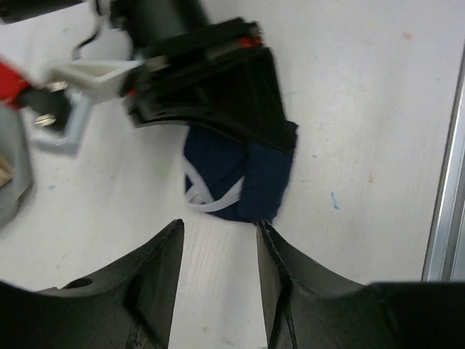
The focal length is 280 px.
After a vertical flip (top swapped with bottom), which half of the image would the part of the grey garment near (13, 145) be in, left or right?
left
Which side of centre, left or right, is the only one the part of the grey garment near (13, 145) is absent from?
right
